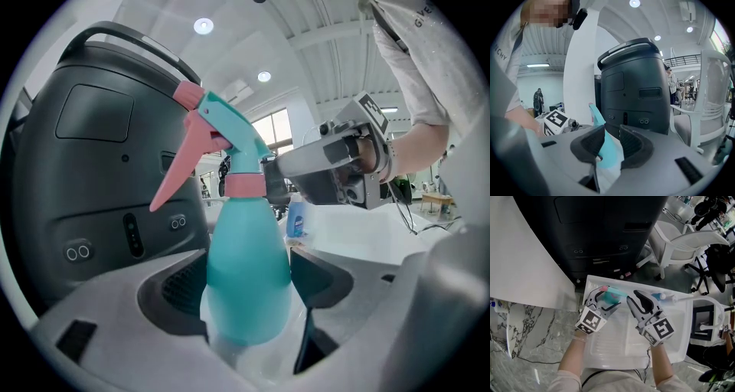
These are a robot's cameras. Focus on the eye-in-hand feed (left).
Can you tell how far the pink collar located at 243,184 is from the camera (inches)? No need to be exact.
Its depth is about 3 in.
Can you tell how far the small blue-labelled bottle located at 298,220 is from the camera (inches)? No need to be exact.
Its depth is about 11 in.
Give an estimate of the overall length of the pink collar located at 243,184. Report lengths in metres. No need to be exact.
close to 0.03 m
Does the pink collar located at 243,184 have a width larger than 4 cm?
no
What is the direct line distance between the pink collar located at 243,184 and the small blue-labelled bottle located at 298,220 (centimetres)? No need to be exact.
About 25 cm, straight-line.
